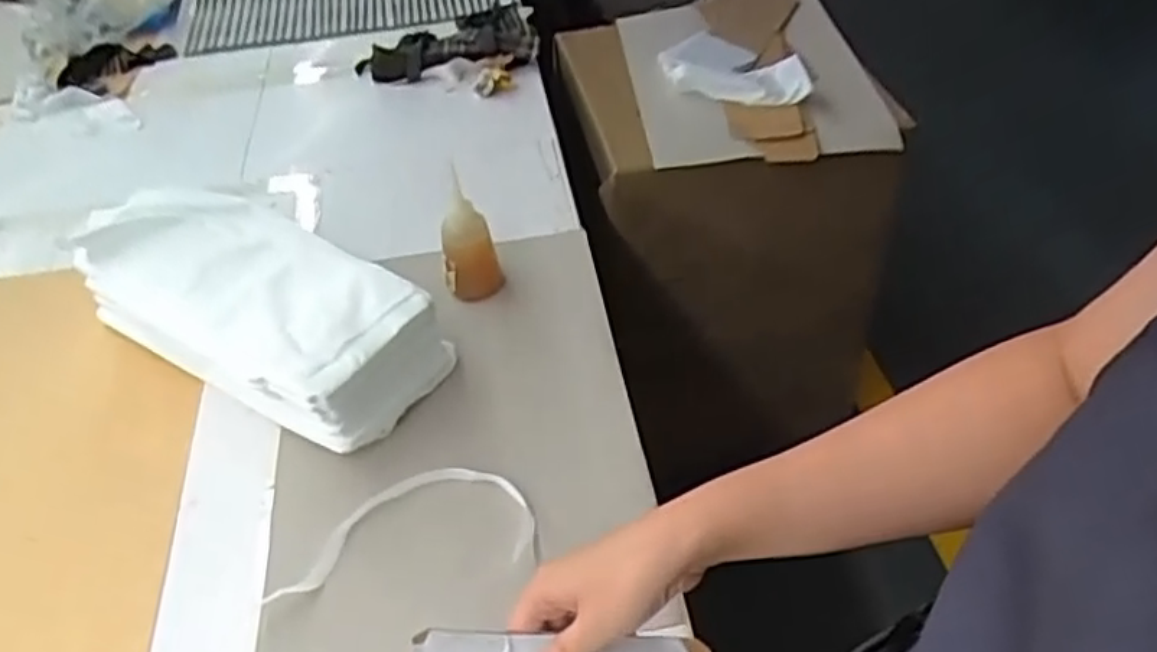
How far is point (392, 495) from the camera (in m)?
0.807
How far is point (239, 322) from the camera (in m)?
0.886
